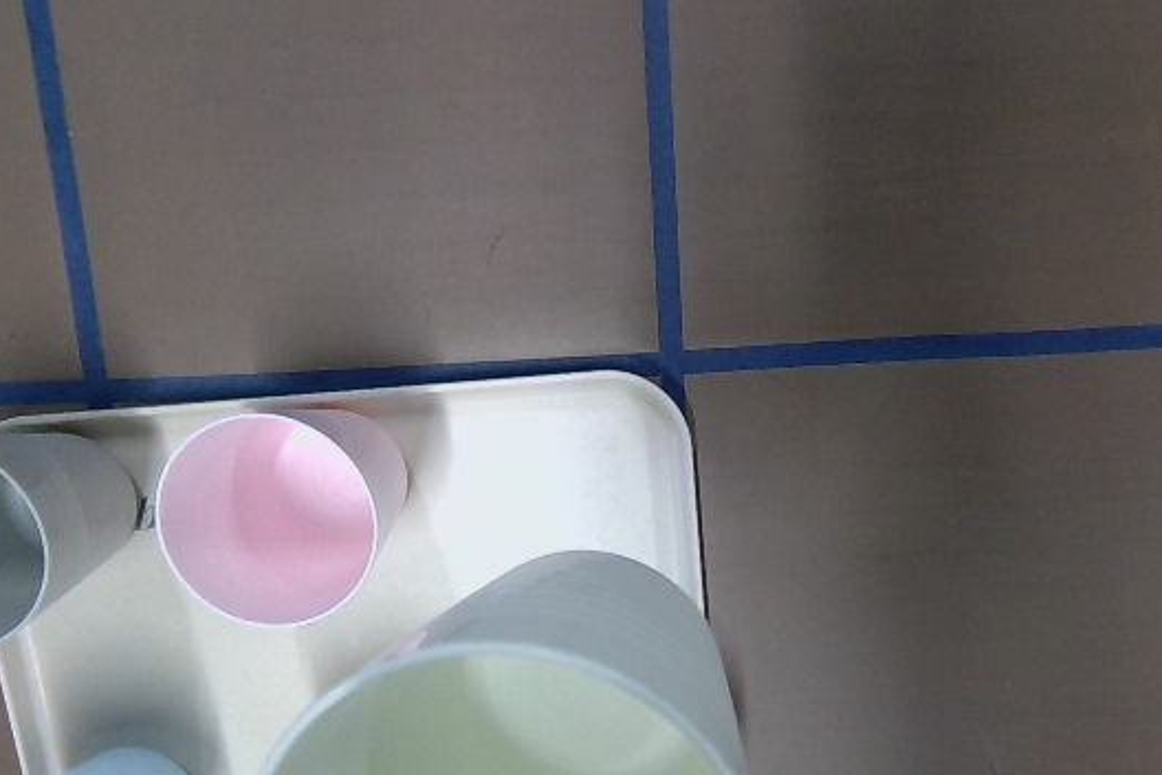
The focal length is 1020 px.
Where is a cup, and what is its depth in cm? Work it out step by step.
Pixel: (276, 503)
Endpoints: (281, 412), (281, 624)
Apparent span = 624 − 412 = 212 px
True span ≈ 8.8 cm
Distance from the camera = focal length × true span / apparent span = 1020 × 8.8 / 212 = 42.3 cm
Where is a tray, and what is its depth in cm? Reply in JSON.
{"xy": [527, 470], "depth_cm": 43.9}
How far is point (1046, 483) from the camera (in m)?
0.450
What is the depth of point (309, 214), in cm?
41.8
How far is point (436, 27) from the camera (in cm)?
40.6
